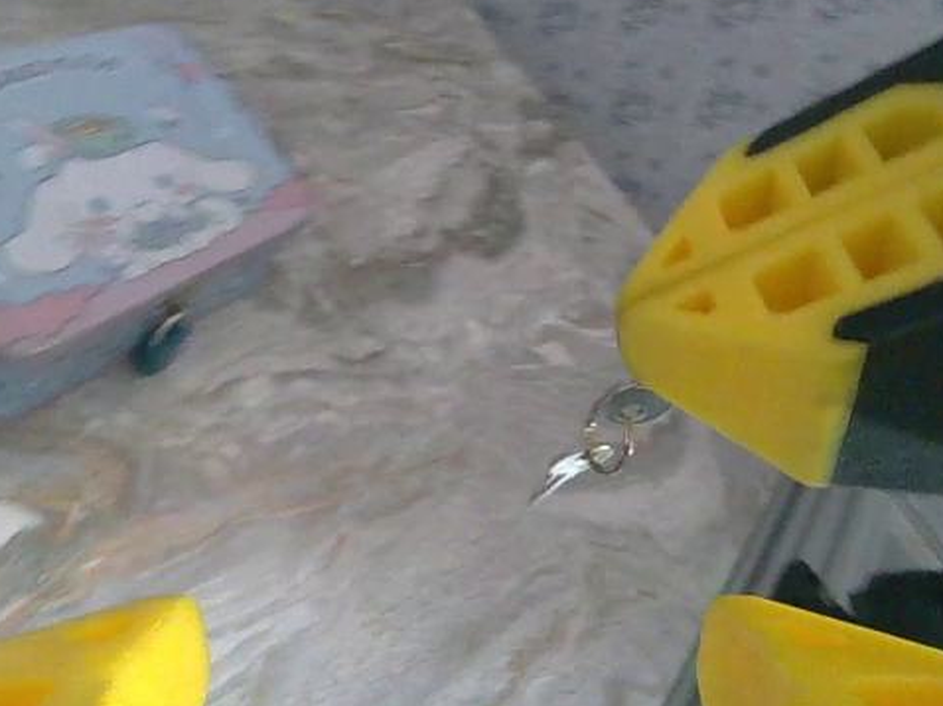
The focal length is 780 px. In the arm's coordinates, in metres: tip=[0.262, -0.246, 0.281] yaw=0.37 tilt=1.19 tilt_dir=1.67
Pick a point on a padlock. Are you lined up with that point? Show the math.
Padlock: at (160, 342)
Where the gripper would land if it went straight down: below the image
Gap right in the image ≈ -0.003 m
Gap up in the image ≈ 0.188 m
Image right, in the arm's axes = (cos(yaw), sin(yaw)) = (cos(0.37), sin(0.37)) = (0.932, 0.362)
Image up, in the arm's axes = (-sin(yaw), cos(yaw)) = (-0.362, 0.932)
Move = gap right × image right + gap up × image up = -0.003 × (0.932, 0.362) + 0.188 × (-0.362, 0.932) = (-0.071, 0.174) m
Target = tip + move = (0.262, -0.246) + (-0.071, 0.174) = (0.191, -0.072) m
Distance to move = √((-0.071)² + 0.174²) = 0.188 m
Lined up (within 0.02 m)? 0.188 ≥ 0.02, so no
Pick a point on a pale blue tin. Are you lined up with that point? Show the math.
Pale blue tin: at (48, 190)
Where the gripper would land if it went straight down: below the image
Gap right in the image ≈ -0.069 m
Gap up in the image ≈ 0.210 m
Image right, in the arm's axes = (cos(yaw), sin(yaw)) = (cos(0.37), sin(0.37)) = (0.932, 0.362)
Image up, in the arm's axes = (-sin(yaw), cos(yaw)) = (-0.362, 0.932)
Move = gap right × image right + gap up × image up = -0.069 × (0.932, 0.362) + 0.210 × (-0.362, 0.932) = (-0.140, 0.171) m
Target = tip + move = (0.262, -0.246) + (-0.140, 0.171) = (0.122, -0.075) m
Distance to move = √((-0.140)² + 0.171²) = 0.221 m
Lined up (within 0.02 m)? 0.221 ≥ 0.02, so no
